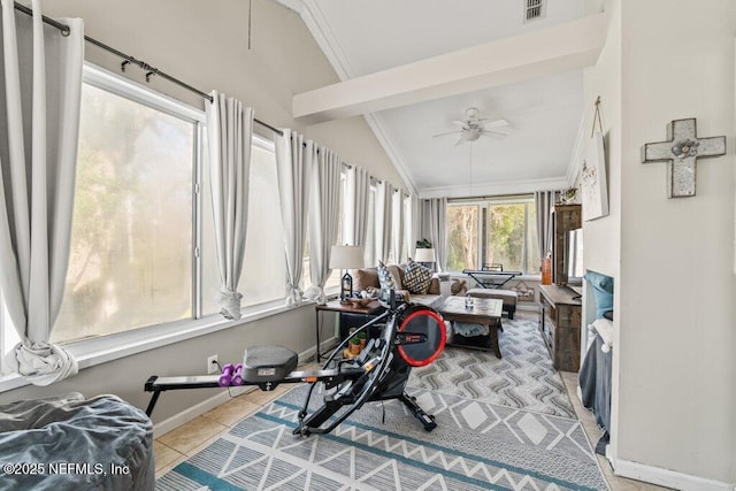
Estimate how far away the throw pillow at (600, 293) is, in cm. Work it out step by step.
Edge pixels: (591, 271), (604, 317)
Actual size ≈ 32.4 cm
Size in the image = √((604 - 591)² + (317 - 271)²) = 48 px
Focal length ≈ 310 px
Distance = focal length · actual size / size in the image = 310 · 32.4 / 48 = 209.2 cm
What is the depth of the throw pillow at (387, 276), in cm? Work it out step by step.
Edge pixels: (380, 260), (387, 290)
Actual size ≈ 39.2 cm
Size in the image = √((387 - 380)² + (290 - 260)²) = 31 px
Distance = focal length · actual size / size in the image = 310 · 39.2 / 31 = 392.0 cm
